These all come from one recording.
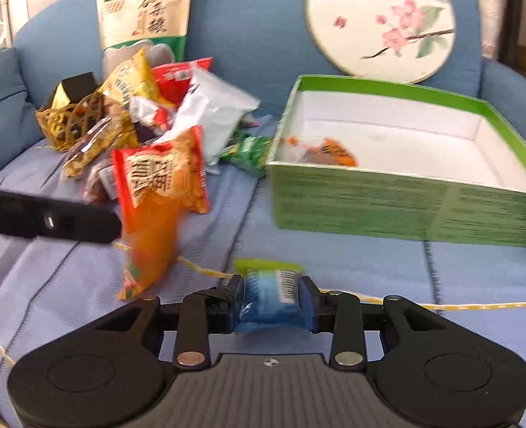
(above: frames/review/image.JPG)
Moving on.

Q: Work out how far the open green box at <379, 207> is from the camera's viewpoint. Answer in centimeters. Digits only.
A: 18.7
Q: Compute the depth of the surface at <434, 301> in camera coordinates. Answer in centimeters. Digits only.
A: 15.8
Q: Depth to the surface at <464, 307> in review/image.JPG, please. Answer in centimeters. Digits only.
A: 14.7
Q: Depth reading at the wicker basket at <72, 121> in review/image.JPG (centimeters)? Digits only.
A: 33.5
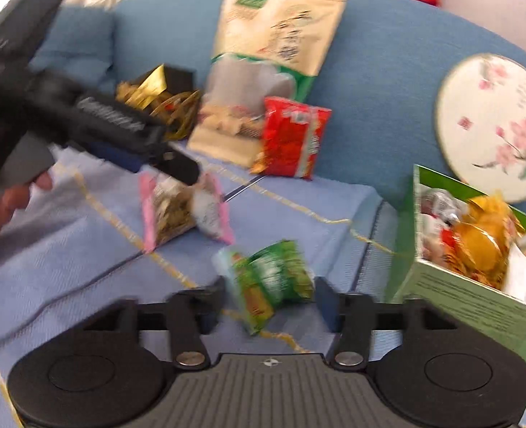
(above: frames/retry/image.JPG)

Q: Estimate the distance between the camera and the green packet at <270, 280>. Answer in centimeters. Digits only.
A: 14.3
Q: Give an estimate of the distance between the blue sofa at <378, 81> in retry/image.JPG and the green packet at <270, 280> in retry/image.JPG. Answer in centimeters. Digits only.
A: 31.9
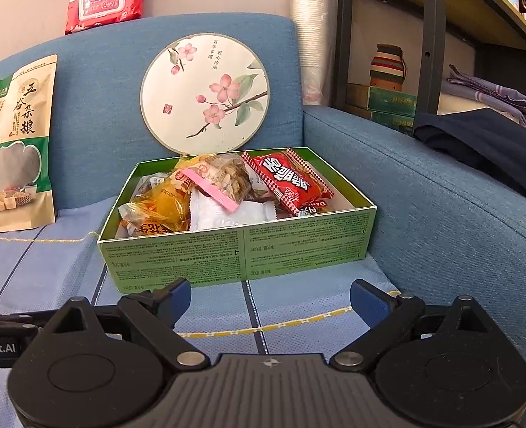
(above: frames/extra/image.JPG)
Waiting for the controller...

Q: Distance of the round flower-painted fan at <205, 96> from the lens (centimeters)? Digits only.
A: 37.9
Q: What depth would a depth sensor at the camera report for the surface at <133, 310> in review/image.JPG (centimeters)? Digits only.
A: 7.8
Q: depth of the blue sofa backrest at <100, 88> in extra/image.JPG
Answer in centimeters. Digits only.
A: 35.5
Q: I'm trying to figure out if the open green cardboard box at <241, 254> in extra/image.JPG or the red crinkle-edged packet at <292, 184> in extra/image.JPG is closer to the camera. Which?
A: open green cardboard box
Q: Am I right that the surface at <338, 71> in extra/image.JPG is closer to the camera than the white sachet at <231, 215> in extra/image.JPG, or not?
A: no
